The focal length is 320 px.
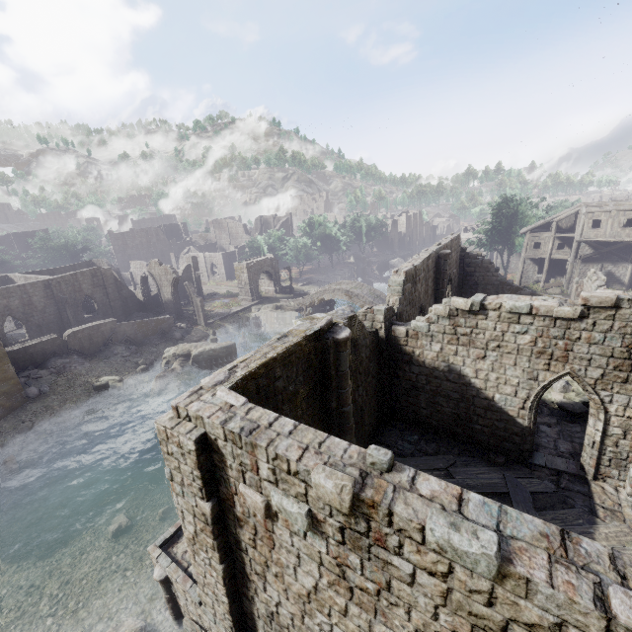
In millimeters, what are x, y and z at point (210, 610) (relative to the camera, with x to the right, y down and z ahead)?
(-2657, 7448, 7984)

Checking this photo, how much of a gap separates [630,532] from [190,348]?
1216 inches

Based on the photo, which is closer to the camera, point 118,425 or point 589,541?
point 589,541

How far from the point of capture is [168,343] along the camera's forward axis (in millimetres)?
35625

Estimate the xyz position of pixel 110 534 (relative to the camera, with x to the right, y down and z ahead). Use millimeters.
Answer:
(-10043, 10669, 15414)

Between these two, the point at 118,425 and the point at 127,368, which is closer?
the point at 118,425

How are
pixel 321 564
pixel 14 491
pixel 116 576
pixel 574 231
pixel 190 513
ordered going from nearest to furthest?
pixel 321 564 → pixel 190 513 → pixel 116 576 → pixel 14 491 → pixel 574 231

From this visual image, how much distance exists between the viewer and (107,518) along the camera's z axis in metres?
16.4

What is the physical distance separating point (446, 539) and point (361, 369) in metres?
9.34

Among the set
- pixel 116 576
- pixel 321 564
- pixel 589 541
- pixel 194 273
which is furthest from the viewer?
pixel 194 273

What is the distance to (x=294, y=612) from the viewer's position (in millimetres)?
6055

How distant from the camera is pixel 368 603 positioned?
4734 millimetres

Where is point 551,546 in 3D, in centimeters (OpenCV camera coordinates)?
(243, 238, 326)

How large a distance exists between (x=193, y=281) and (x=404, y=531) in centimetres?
5392

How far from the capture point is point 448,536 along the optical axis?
336 cm

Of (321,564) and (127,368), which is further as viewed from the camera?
(127,368)

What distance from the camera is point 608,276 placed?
34.5 m

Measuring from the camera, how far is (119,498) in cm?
1777

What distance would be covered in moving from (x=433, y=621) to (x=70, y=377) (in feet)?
106

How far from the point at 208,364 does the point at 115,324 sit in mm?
10555

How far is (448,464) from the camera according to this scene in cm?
1237

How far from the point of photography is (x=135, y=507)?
17.0 meters

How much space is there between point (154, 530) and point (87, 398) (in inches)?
608
